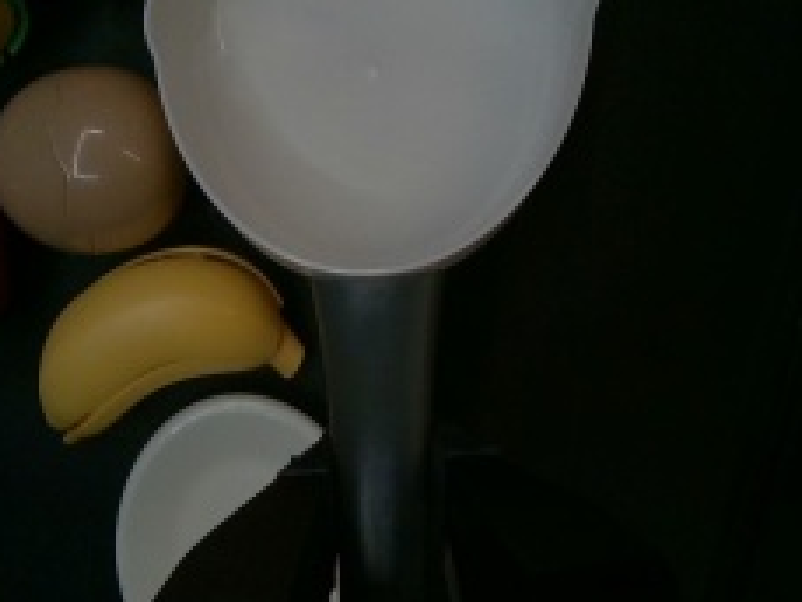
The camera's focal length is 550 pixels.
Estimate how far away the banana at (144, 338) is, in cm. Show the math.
True size ≈ 7.9 cm
Opposite edges: (40, 370), (278, 297)
Apparent size = √((278 − 40)² + (370 − 297)²) = 249 px
Distance = focal length × true size / apparent size = 550 × 7.9 / 249 = 17.4 cm
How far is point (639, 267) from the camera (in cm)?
18.9
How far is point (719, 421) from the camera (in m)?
0.199
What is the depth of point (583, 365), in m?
0.197
